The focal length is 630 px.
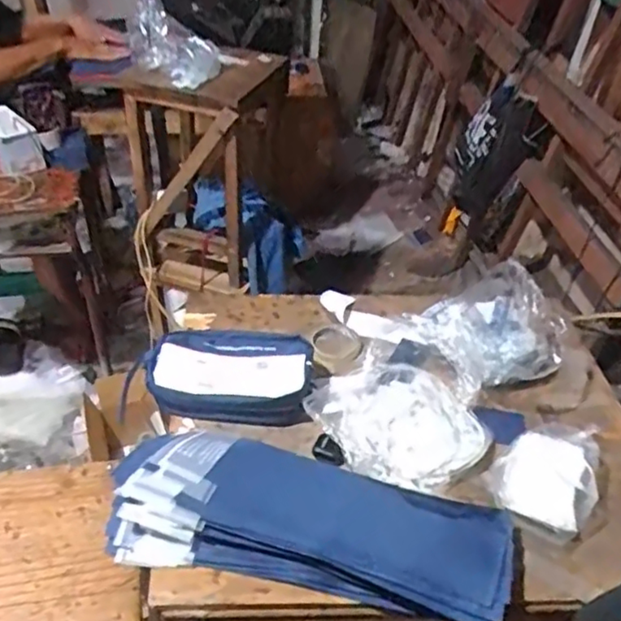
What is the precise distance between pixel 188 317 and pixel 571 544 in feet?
2.331

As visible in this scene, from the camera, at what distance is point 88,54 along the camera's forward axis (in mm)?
1841

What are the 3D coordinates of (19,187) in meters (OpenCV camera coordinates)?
(-0.692, -0.291, 1.476)

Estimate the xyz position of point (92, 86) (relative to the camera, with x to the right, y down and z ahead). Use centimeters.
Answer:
(-64.2, -65.5, 185.5)

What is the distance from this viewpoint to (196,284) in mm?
1720

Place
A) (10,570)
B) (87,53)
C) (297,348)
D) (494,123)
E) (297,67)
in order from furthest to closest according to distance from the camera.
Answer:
(297,67) → (494,123) → (87,53) → (297,348) → (10,570)

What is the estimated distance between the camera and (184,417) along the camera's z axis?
0.935 meters

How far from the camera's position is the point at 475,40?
239.1 centimetres

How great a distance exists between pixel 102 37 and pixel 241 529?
1616mm

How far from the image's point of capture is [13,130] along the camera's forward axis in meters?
1.521

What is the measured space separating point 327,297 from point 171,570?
603 millimetres

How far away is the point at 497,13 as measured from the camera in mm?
2278

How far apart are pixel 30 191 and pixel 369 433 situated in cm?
105.3

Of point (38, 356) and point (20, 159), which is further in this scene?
point (38, 356)

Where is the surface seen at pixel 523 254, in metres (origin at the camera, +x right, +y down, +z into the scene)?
(0.846, -0.221, 2.562)

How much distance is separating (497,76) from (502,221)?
503 millimetres

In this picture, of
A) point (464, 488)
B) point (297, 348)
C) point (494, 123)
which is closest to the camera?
point (464, 488)

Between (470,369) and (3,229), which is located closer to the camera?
(470,369)

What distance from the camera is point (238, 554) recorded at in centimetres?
75.2

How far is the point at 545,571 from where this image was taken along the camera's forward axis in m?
0.783

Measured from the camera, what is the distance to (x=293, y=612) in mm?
743

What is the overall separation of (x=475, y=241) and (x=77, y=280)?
5.252ft

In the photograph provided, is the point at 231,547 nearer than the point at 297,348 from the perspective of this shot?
Yes
